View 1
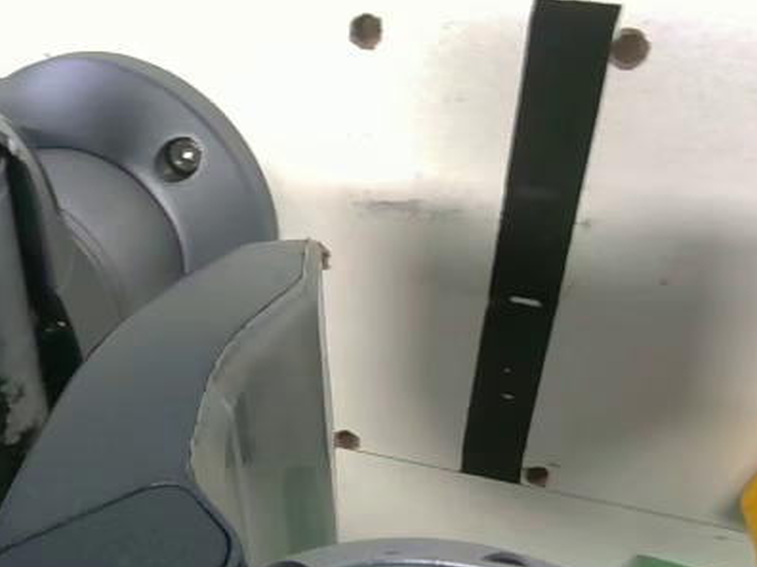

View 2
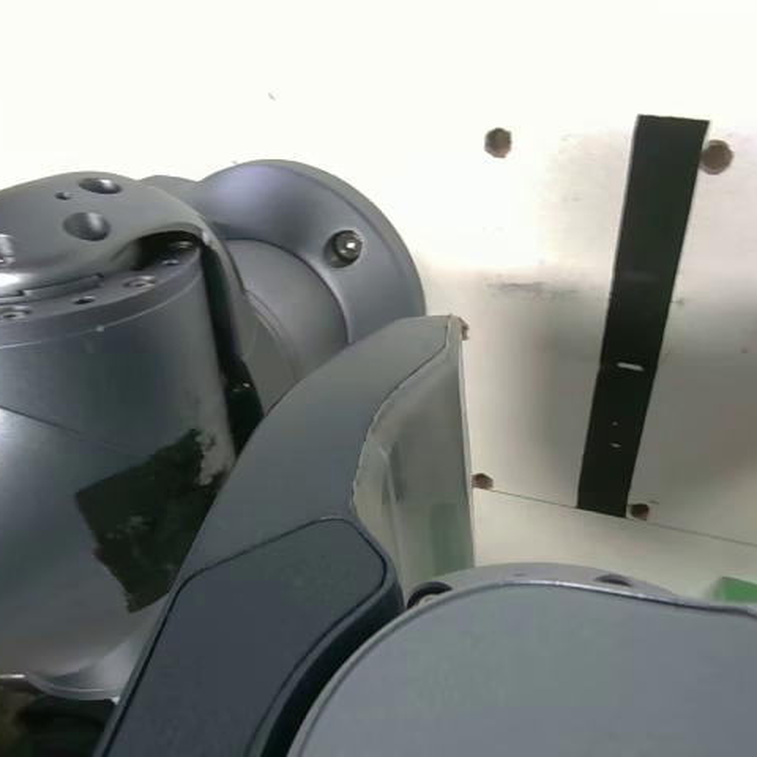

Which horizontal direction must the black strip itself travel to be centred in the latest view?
Left
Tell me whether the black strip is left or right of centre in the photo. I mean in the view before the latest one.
Right
